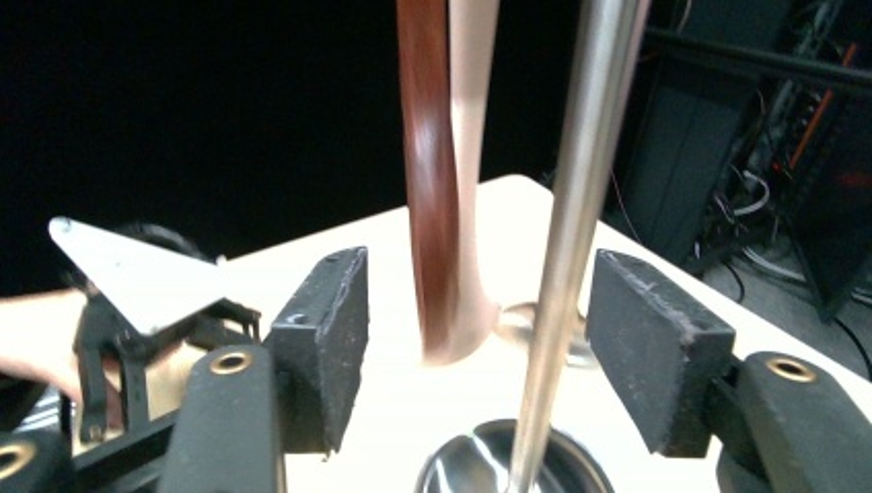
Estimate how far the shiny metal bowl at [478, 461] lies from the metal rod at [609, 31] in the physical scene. roughly 29.8 cm
